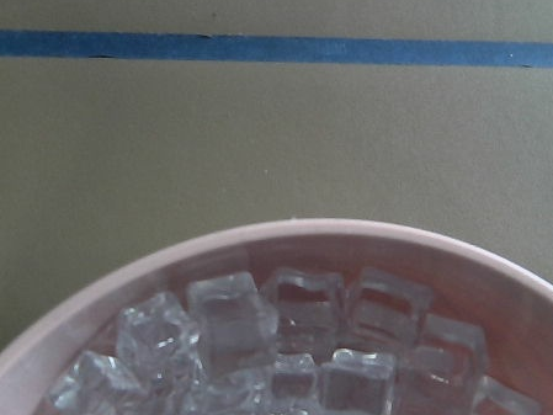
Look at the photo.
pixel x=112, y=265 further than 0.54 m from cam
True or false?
false
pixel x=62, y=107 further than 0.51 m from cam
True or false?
false
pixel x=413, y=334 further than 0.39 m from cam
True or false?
false
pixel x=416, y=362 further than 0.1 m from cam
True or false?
true
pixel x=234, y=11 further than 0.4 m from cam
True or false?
false
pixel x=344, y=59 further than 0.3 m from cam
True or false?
false
